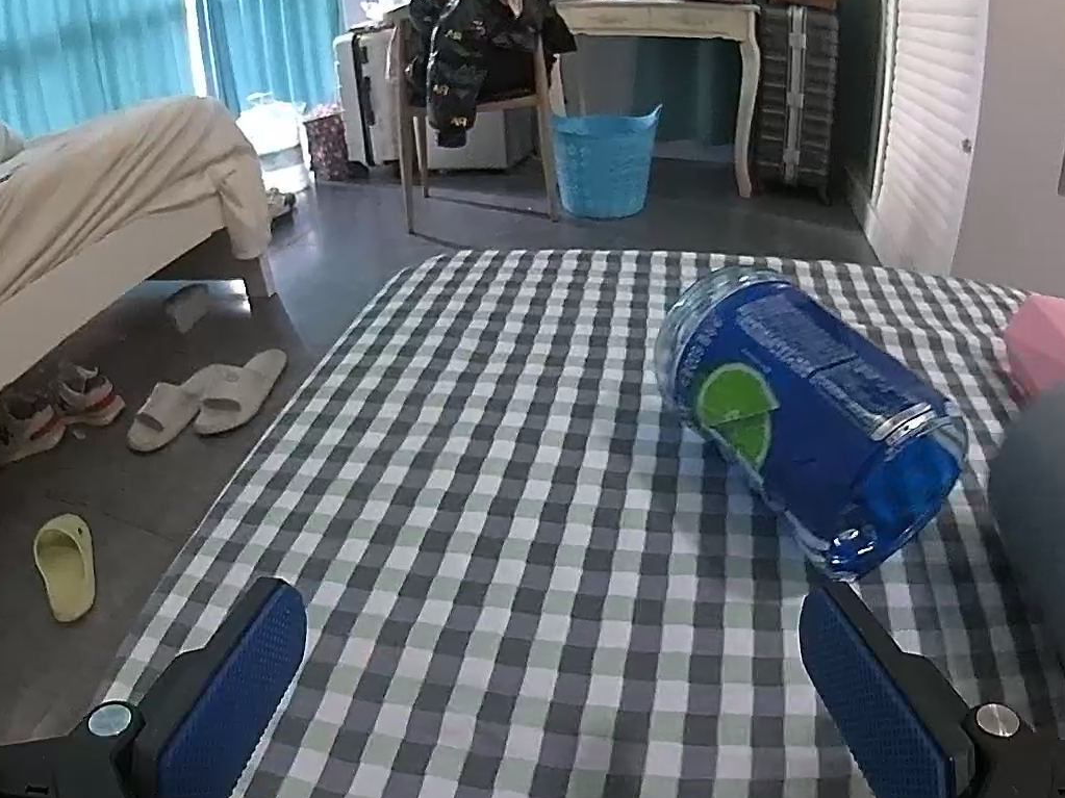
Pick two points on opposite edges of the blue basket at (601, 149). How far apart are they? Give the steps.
Actual size ≈ 29.0 cm
Edge pixels: (557, 169), (650, 161)
Size in the image = √((650 - 557)² + (169 - 161)²) = 93 px
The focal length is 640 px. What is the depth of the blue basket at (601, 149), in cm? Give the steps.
Distance from the camera = focal length · actual size / size in the image = 640 · 29.0 / 93 = 199.6 cm
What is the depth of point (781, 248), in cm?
177.6
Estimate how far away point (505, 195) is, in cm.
219.3
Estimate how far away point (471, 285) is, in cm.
38.0
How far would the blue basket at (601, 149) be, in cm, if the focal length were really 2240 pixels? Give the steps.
Distance from the camera = focal length · actual size / size in the image = 2240 · 29.0 / 93 = 698.5 cm
